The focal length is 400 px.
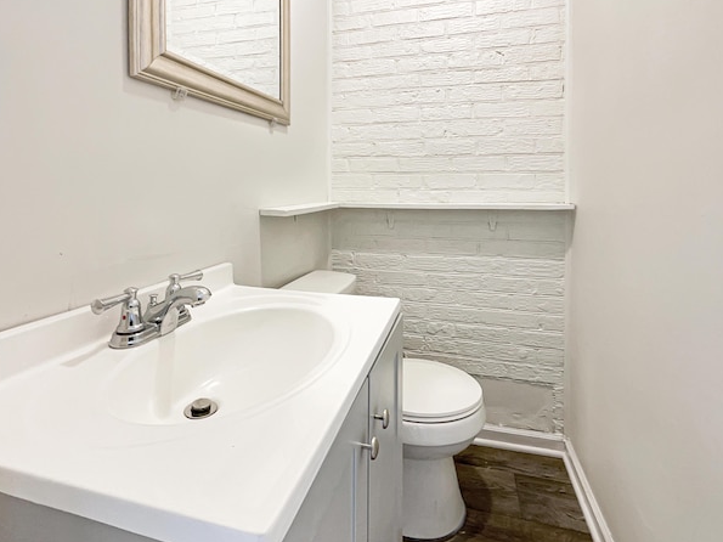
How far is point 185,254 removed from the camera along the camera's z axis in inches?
38.3

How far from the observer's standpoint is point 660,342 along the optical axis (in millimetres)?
856

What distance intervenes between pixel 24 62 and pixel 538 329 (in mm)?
1757

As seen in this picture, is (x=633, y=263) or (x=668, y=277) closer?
(x=668, y=277)

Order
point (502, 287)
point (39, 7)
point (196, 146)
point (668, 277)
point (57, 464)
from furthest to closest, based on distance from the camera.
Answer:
1. point (502, 287)
2. point (196, 146)
3. point (668, 277)
4. point (39, 7)
5. point (57, 464)

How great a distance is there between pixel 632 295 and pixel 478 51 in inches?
46.9

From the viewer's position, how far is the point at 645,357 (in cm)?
93

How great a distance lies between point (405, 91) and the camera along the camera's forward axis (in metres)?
1.77

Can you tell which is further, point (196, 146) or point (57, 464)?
point (196, 146)

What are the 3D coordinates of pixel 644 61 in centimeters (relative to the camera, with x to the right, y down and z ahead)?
(66, -49, 93)

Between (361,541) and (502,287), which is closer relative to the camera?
(361,541)

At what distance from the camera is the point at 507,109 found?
166 centimetres

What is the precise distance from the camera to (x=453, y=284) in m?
1.78

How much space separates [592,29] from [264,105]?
109cm

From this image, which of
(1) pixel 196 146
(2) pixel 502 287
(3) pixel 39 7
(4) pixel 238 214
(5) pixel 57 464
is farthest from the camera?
(2) pixel 502 287

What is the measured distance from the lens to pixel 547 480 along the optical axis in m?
1.55

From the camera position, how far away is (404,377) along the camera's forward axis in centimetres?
145

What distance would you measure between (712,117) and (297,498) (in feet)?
2.82

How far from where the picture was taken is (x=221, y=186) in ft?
3.61

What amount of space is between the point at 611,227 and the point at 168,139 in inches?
46.8

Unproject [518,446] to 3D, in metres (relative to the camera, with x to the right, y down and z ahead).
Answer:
(0.68, 0.77, 1.74)

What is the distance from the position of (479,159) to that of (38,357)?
5.26ft

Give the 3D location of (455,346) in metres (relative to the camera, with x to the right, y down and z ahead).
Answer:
(0.42, 0.34, 1.80)
